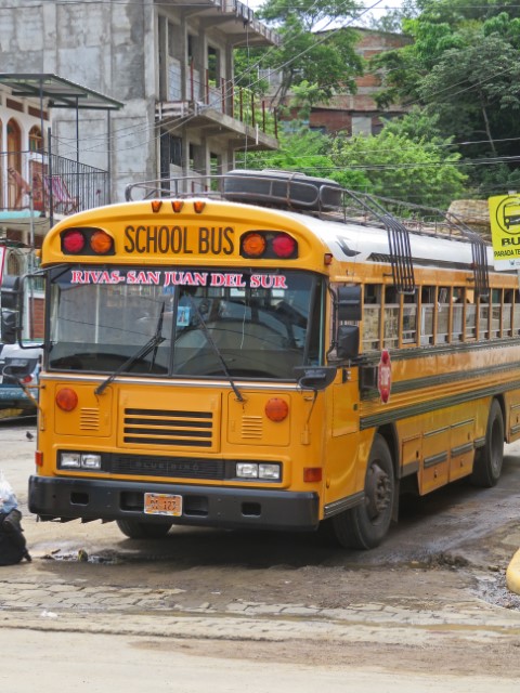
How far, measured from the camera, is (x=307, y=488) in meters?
9.33

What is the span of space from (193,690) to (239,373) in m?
3.48

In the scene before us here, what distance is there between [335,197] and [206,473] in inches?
114

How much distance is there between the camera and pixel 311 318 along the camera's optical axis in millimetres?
9430

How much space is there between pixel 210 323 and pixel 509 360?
762cm

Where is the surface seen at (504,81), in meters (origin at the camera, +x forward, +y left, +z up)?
(51.62, -10.26, 11.13)

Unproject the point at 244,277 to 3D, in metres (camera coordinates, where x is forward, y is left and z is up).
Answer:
(9.53, 0.12, 0.53)

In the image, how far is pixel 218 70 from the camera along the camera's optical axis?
39.1 meters

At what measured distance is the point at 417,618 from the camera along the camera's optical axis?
8391mm

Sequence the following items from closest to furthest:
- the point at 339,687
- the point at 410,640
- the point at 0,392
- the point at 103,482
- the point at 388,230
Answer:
the point at 339,687 < the point at 410,640 < the point at 103,482 < the point at 388,230 < the point at 0,392

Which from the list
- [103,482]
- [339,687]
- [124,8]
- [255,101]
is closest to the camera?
[339,687]

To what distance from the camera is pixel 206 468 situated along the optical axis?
9445 mm

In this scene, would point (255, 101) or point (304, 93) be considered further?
point (304, 93)

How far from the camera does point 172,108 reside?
34.0 m

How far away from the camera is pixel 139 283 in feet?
32.0

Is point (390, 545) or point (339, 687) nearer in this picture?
point (339, 687)

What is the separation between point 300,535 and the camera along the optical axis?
1156cm

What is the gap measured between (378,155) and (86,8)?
17.0m

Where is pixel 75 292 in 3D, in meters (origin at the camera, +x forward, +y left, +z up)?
(9.94, 1.49, 0.43)

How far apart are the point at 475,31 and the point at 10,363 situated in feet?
153

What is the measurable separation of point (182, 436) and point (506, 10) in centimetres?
5111

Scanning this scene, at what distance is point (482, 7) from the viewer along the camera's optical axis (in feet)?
177

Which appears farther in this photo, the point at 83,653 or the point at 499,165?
the point at 499,165
